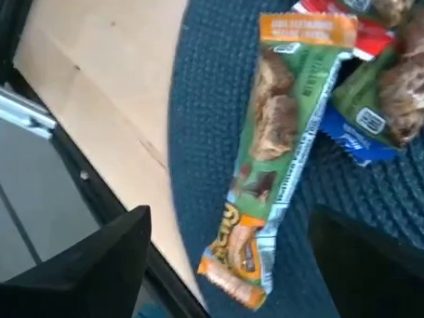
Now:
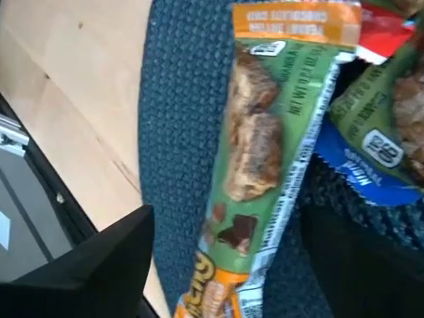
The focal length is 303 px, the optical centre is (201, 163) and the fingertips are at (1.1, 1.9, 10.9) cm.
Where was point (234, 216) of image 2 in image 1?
[257, 172]
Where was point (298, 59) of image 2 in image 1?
[310, 56]
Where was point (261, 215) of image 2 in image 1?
[279, 172]
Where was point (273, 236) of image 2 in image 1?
[286, 193]
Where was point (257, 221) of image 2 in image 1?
[275, 177]
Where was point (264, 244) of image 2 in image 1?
[279, 198]
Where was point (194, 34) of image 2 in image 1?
[221, 38]
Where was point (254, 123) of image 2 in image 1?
[275, 102]
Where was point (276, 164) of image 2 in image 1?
[292, 133]
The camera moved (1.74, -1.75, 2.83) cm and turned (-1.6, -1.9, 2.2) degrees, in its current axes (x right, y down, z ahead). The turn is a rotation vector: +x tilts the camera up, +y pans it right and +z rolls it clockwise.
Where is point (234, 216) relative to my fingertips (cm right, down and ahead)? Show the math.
Same point in image 1: (257, 172)
Lens distortion: small
Corrected for the turn = (257, 172) rotated by (1.6, 1.9, -2.2) degrees = (268, 161)
Parallax in y = 161 - 216 = -55 px
Pixels from centre = 161 - 163 = -2 px
Depth = (focal length · move down - pixels from centre · move ahead) / parallax = (303 · (-1.75) - (-2) · 2.83) / (-55) = (-530.25 - (-5.66)) / (-55) = -524.59 / (-55) = 9.5 cm
Right of the camera = (x - centre x) · depth / focal length = (234 - 201) · 9.5 / 303 = 1.0 cm
Down from the camera = (y - centre y) · depth / focal length = (216 - 163) · 9.5 / 303 = 1.7 cm
From the fingertips = (right, down, depth) - fingertips = (1.0, 1.7, 9.5) - (1.1, 1.9, 10.9) = (-0.1, -0.2, -1.4) cm
Between the fingers? yes
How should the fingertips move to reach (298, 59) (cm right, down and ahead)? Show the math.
Same point in image 1: (310, 56)
Lens distortion: small, but the shift is too small to rely on once the turn is undone
Estimated depth ≈ 9.0 cm
Right of the camera = (x - centre x) · depth / focal length = (298 - 201) · 9.0 / 303 = 2.9 cm
Down from the camera = (y - centre y) · depth / focal length = (59 - 163) · 9.0 / 303 = -3.1 cm
From the fingertips = (right, down, depth) - fingertips = (2.9, -3.1, 9.0) - (1.1, 1.9, 10.9) = (1.8, -5.0, -1.9) cm
Between the fingers? no
